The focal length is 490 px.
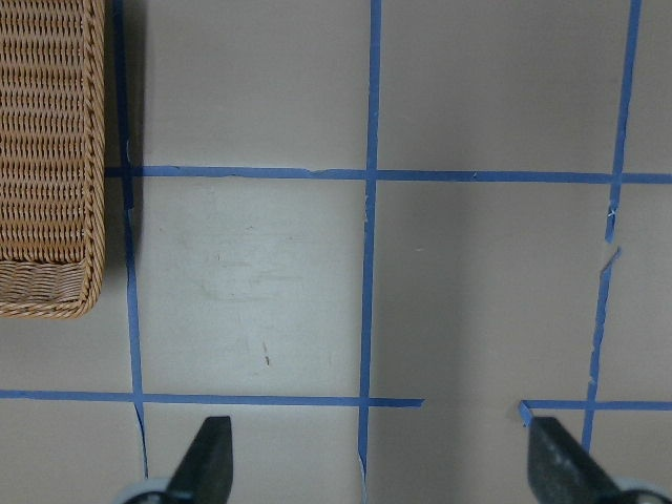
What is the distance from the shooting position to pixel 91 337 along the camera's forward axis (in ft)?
1.676

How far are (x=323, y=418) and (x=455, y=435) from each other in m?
0.143

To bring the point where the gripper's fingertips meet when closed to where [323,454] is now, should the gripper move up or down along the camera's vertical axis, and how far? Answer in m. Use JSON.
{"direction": "down", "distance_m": 0.163}

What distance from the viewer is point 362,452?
0.529 m

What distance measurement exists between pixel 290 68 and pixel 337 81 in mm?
46

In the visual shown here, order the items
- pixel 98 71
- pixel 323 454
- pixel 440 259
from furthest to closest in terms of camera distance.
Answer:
pixel 323 454 > pixel 440 259 > pixel 98 71

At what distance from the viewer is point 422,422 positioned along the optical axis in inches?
20.58

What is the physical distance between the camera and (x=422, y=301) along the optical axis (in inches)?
19.69

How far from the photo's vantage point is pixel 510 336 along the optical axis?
1.658ft

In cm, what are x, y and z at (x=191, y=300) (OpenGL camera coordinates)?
(-15.4, -5.1, -50.3)

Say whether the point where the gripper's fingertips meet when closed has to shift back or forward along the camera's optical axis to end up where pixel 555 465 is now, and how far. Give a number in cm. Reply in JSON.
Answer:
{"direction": "back", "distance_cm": 3.3}

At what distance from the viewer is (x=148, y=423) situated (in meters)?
0.527

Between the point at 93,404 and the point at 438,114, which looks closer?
the point at 438,114

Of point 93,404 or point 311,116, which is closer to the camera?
point 311,116

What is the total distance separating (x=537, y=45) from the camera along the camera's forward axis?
0.456 metres

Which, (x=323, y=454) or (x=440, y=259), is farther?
(x=323, y=454)

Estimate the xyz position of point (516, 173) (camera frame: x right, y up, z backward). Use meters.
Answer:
(0.172, 0.076, -0.477)

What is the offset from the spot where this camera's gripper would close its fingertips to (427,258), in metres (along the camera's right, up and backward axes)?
(0.077, 0.051, -0.332)

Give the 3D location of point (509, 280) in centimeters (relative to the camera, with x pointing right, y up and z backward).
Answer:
(17.2, -3.0, -49.5)

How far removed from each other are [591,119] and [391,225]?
0.217m

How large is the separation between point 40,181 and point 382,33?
14.12 inches

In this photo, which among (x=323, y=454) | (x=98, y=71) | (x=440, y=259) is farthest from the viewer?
(x=323, y=454)

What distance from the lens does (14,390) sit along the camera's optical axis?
52.2cm

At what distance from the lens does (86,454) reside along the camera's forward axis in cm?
53.4

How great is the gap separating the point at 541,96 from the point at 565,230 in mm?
134

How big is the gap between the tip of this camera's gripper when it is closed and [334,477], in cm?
42.1
